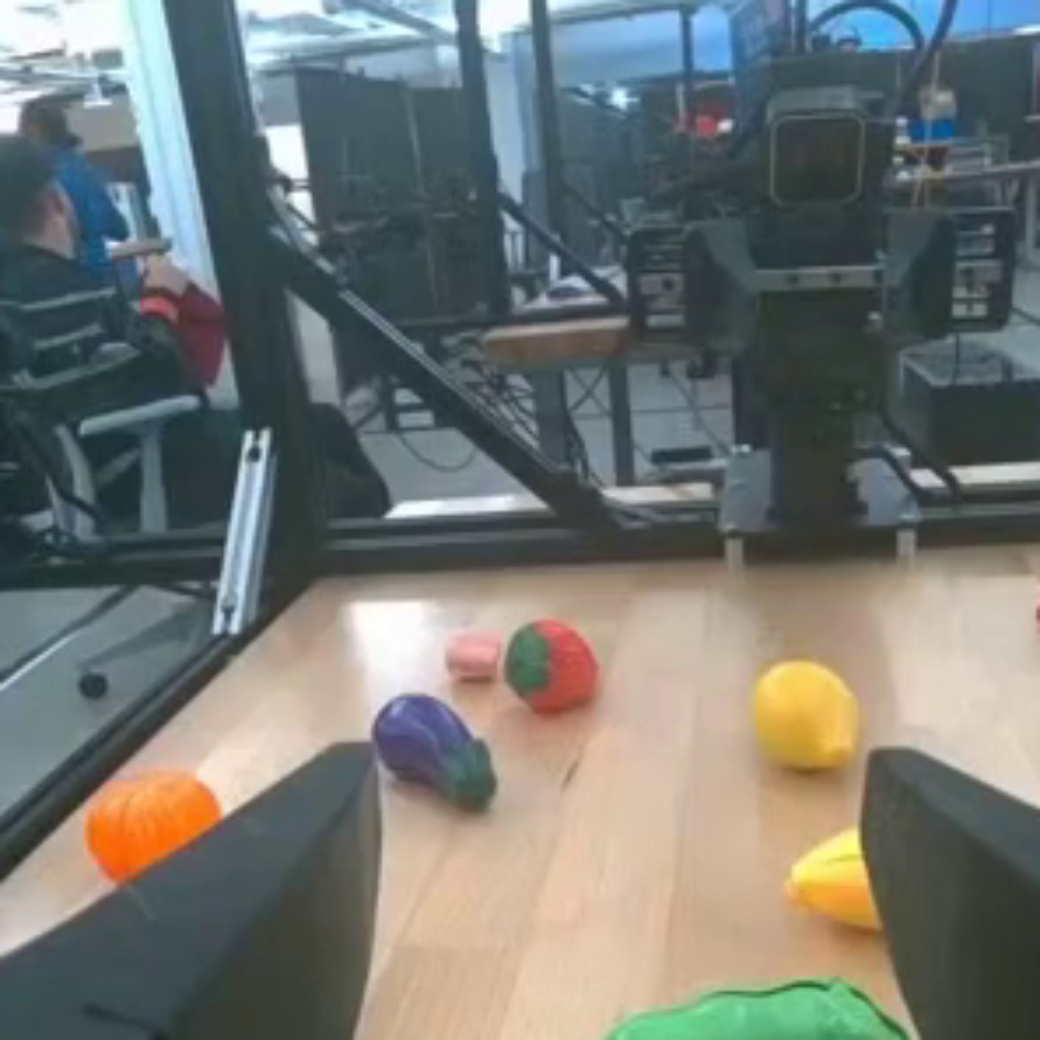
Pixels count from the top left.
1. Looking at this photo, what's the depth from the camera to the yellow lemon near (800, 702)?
0.470 meters.
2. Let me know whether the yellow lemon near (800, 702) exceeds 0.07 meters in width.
No.
